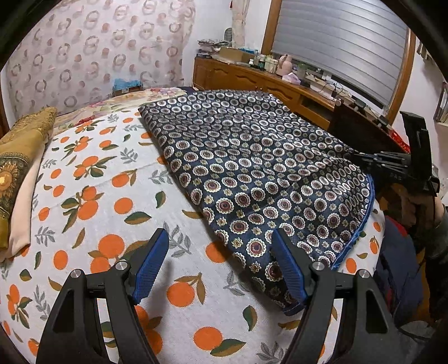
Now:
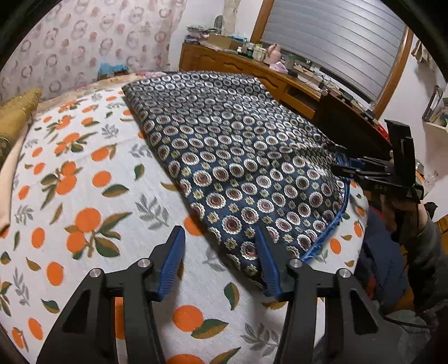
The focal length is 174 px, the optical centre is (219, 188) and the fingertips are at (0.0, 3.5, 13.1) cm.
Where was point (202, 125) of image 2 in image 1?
[222, 148]
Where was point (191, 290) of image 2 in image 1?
[212, 313]
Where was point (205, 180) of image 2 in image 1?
[227, 207]
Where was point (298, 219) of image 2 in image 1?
[317, 241]
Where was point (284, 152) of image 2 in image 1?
[303, 175]
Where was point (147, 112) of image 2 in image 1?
[165, 137]
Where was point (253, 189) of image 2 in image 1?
[275, 213]
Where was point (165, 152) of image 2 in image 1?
[186, 179]
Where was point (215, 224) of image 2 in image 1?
[239, 249]
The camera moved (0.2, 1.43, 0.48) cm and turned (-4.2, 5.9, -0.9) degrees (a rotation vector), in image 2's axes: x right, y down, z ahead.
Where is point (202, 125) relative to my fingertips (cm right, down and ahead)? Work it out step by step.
Match in image 1: (222, 148)
Lens distortion: too large to triangulate
Estimated depth ≈ 20.3 cm
Right of the camera ≈ -2.1 cm
Down from the camera ≈ -7.8 cm
Offset = (right, down, depth) − fingertips = (-2.1, -7.8, 20.3) − (0.0, 3.5, 13.1) = (-2.1, -11.3, 7.2) cm
Is that point where the fingertips would close? no
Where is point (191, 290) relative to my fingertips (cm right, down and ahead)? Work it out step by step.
Match in image 1: (212, 313)
Lens distortion: too large to triangulate
Estimated depth ≈ 11.2 cm
Right of the camera ≈ -2.1 cm
Down from the camera ≈ 7.6 cm
Offset = (right, down, depth) − fingertips = (-2.1, 7.6, 11.2) − (0.0, 3.5, 13.1) = (-2.1, 4.1, -1.9) cm
Is that point where the fingertips would close? no
